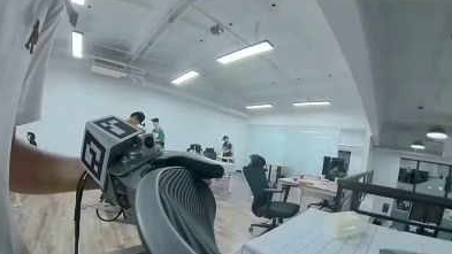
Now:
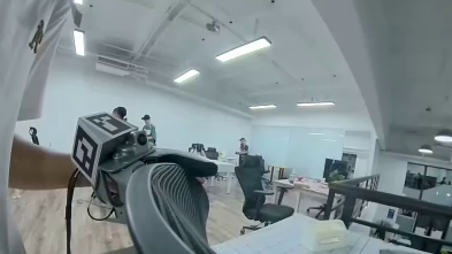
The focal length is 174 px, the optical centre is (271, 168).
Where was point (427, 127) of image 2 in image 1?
[419, 123]
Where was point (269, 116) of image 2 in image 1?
[265, 116]
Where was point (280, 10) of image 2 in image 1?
[280, 13]
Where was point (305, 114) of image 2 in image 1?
[301, 113]
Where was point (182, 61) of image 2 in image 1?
[180, 62]
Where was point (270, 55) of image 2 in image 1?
[271, 57]
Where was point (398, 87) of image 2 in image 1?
[392, 87]
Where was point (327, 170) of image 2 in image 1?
[326, 168]
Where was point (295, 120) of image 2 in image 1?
[291, 119]
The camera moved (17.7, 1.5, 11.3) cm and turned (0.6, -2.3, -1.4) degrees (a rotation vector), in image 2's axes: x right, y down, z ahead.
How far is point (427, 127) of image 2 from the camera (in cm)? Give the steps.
Match in image 1: (419, 123)
Lens distortion: too large to triangulate
Depth ~ 488.9 cm
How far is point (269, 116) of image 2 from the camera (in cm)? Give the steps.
Match in image 1: (265, 116)
Lens distortion: small
Corrected for the turn = (265, 116) rotated by (-0.6, 2.3, 1.4) degrees = (273, 118)
Disparity in x = 273 - 269 = 4 px, too small to triangulate
Depth ~ 599.2 cm
